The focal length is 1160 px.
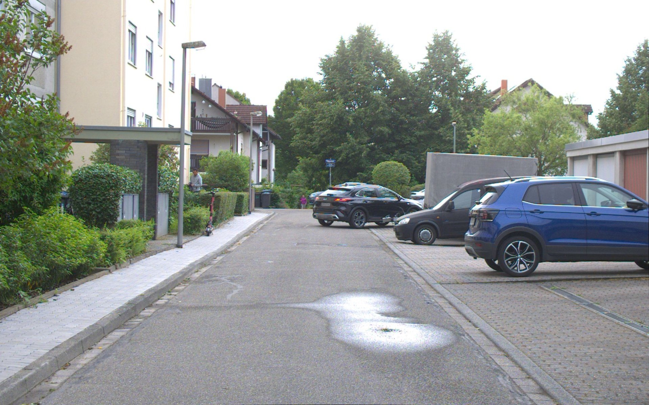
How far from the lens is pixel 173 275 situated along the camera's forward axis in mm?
17952

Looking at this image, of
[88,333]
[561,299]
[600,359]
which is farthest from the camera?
[561,299]

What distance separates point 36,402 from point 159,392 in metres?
0.88

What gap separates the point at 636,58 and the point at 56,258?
2514 inches

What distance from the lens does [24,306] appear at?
40.9ft

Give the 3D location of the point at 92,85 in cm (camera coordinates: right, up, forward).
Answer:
(-706, 344, 3551)

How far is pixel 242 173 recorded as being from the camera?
51972mm

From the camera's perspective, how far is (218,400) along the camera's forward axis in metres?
8.12

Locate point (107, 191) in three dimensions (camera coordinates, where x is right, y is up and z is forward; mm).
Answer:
(-4177, 126, 22538)

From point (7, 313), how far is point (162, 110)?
31119 mm

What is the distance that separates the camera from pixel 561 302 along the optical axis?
49.9 ft

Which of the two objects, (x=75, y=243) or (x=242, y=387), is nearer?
(x=242, y=387)

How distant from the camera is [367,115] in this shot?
69770mm

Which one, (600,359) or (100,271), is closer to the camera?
(600,359)

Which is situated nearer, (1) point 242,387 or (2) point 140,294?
(1) point 242,387

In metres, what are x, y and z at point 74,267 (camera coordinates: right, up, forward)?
(-3.15, -0.87, 14.73)

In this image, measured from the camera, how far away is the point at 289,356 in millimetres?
10071

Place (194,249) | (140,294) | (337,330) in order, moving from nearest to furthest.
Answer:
(337,330), (140,294), (194,249)

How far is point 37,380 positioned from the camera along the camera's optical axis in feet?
28.5

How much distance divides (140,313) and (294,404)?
563 cm

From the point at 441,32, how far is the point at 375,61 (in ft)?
16.6

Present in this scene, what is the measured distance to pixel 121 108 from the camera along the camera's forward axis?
3555 centimetres

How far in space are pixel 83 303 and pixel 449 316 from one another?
13.9 feet
